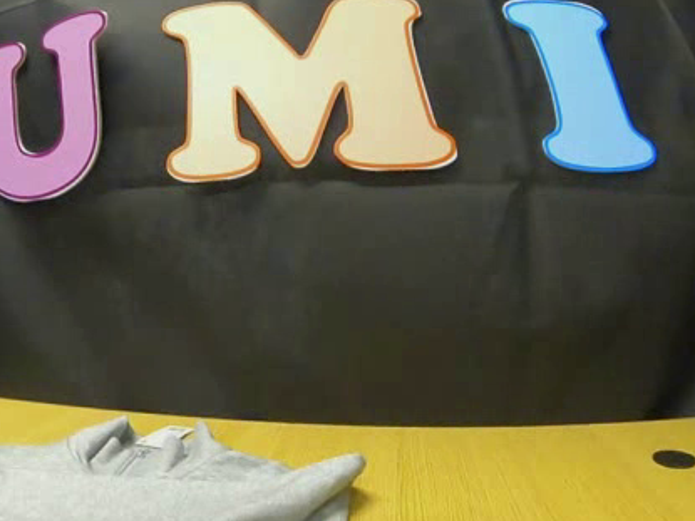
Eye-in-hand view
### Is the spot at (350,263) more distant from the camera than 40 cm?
Yes

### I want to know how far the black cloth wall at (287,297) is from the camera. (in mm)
644

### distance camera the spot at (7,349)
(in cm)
67

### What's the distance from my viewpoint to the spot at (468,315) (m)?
0.63

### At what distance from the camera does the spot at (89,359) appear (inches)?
26

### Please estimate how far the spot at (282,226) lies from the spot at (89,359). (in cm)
34

